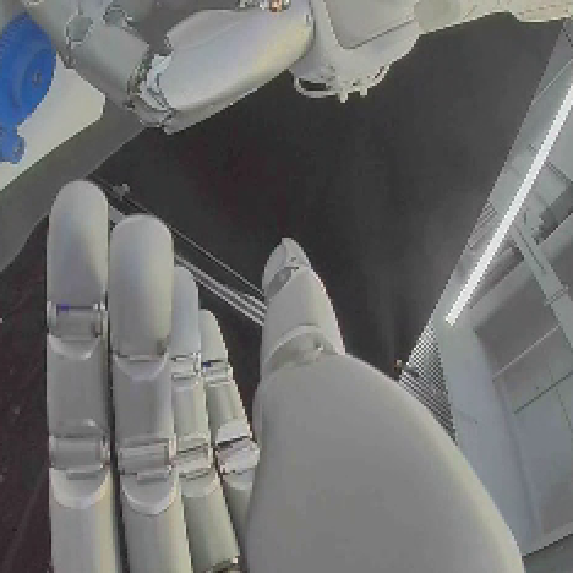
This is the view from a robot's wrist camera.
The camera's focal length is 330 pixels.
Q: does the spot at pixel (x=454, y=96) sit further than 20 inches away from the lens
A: Yes.
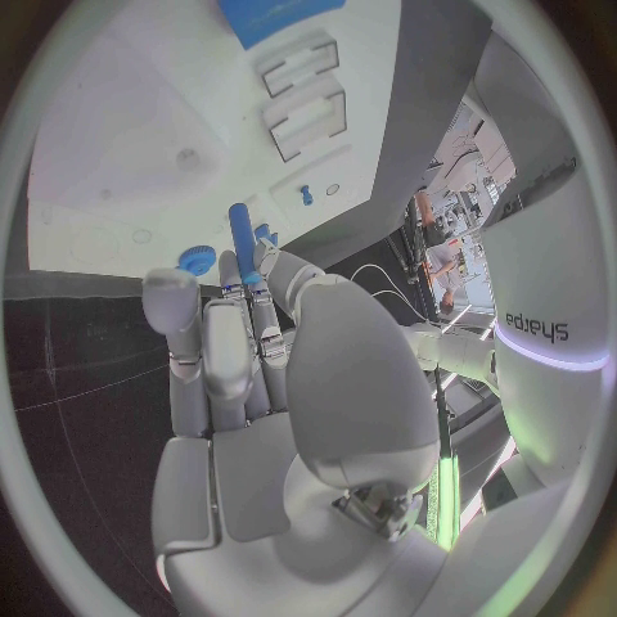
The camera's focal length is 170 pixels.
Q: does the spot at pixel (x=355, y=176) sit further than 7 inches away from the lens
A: Yes.
